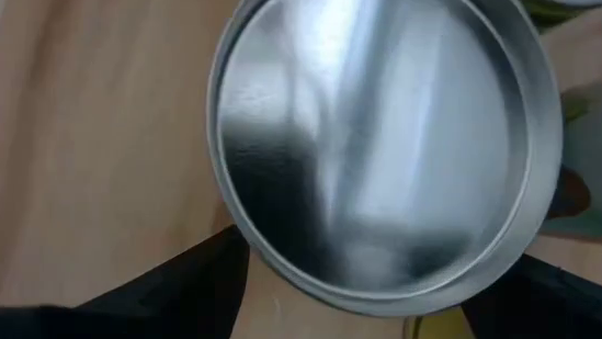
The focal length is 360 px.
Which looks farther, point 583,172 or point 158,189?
point 158,189

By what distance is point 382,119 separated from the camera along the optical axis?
0.078 m

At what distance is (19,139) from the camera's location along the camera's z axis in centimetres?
13.8

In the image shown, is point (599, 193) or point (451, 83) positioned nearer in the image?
point (451, 83)

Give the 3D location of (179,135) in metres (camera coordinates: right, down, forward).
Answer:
(-0.049, -0.014, 0.149)

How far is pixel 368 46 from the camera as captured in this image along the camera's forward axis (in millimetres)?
78

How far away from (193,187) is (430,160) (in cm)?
10.2

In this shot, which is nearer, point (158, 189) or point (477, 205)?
point (477, 205)

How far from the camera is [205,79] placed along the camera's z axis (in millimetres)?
152

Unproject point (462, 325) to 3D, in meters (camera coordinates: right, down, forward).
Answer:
(0.062, 0.060, 0.131)

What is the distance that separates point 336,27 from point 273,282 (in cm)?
11.0

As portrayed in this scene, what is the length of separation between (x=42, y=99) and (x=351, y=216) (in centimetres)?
13.1

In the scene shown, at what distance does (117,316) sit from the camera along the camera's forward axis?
5.0 cm

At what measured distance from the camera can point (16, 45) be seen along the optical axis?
0.459ft

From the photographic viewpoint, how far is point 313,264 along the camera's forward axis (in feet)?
0.235

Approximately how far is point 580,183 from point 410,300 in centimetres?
8.0

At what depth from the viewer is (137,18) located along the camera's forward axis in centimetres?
14.9
